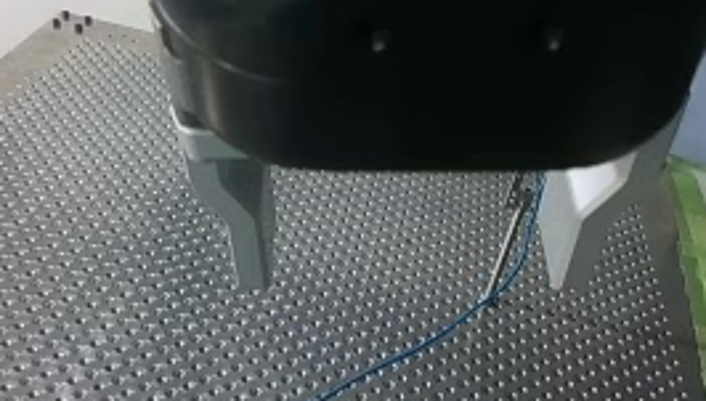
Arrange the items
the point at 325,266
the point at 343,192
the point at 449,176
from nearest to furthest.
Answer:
the point at 325,266
the point at 343,192
the point at 449,176

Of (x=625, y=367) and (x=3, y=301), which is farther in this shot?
(x=625, y=367)

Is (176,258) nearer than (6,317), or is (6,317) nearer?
(6,317)

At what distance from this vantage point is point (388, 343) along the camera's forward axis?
67.6 centimetres

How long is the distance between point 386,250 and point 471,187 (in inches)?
6.88

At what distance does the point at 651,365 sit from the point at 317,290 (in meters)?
0.30

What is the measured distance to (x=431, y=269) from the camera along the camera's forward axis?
2.530 feet

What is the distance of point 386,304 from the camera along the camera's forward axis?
2.354 feet

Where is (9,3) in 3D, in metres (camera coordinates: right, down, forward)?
(-0.678, -0.386, 1.616)

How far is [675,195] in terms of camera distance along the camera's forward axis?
0.98 m

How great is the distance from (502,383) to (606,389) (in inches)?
3.65

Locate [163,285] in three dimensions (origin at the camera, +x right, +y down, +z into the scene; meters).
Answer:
(-0.163, 0.073, 0.687)

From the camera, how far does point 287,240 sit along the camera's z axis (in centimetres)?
77.1

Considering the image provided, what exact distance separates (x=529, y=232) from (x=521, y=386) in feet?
0.73

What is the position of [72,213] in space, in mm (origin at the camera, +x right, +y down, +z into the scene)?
(-259, 12, 746)

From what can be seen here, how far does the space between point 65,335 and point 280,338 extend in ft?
0.55

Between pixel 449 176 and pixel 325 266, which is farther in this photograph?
pixel 449 176

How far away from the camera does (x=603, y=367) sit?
69.8cm

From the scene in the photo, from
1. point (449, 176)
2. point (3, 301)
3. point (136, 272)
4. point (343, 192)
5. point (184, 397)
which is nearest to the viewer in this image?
point (184, 397)

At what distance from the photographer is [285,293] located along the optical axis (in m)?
0.71

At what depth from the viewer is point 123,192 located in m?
0.79

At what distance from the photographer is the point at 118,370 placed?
600 millimetres

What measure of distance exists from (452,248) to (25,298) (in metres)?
0.40
